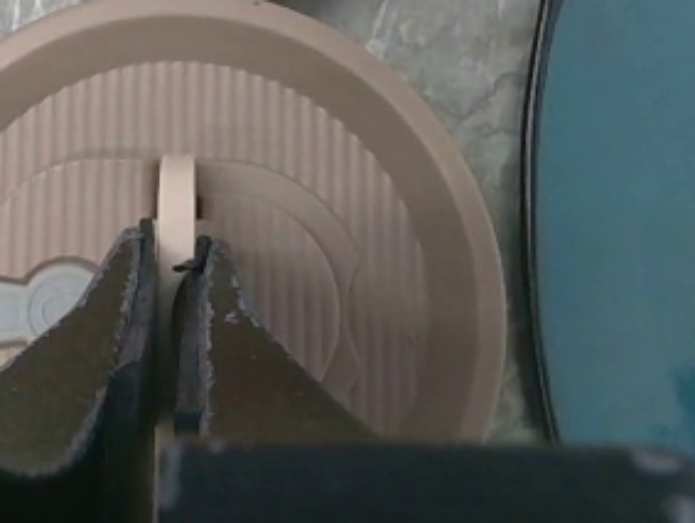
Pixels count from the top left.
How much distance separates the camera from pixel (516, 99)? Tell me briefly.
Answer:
The estimated depth of pixel (516, 99) from the camera is 25.7 cm.
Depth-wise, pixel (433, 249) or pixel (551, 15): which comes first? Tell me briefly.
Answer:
Weighing pixel (433, 249) against pixel (551, 15) for camera distance, the nearer is pixel (433, 249).
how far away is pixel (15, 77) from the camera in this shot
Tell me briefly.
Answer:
In camera coordinates, pixel (15, 77) has a depth of 16.0 cm.
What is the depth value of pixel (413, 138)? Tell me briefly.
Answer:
Pixel (413, 138) sits 17.7 cm from the camera.
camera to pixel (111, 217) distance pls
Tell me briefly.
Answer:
The distance from the camera to pixel (111, 217) is 16.6 cm.
